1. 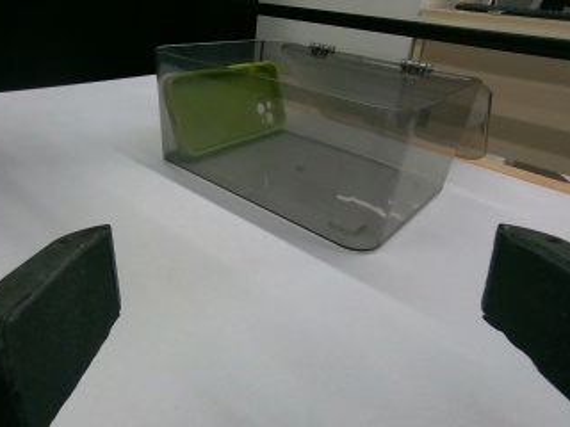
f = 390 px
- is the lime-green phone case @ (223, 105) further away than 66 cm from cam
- No.
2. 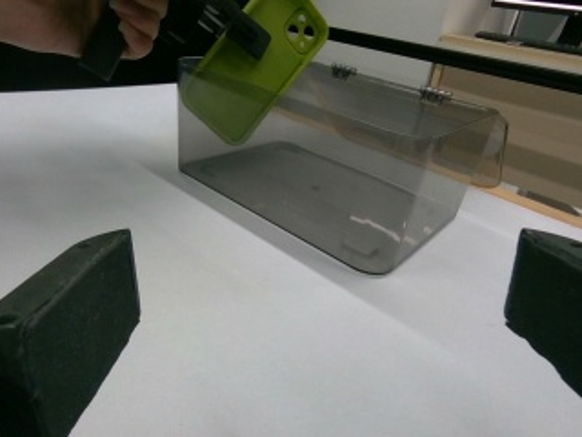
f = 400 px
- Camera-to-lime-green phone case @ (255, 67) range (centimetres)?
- Roughly 36.3 cm.
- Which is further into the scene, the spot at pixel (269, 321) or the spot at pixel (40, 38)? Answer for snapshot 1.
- The spot at pixel (40, 38).
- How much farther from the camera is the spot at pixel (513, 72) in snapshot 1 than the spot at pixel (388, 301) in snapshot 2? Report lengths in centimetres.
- 100.6 cm.
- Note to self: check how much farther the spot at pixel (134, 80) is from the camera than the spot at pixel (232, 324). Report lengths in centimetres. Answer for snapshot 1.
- Roughly 41.5 cm.
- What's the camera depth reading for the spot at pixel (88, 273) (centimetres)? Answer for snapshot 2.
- Roughly 7.2 cm.
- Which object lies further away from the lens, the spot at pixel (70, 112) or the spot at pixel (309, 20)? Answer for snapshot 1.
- The spot at pixel (309, 20).
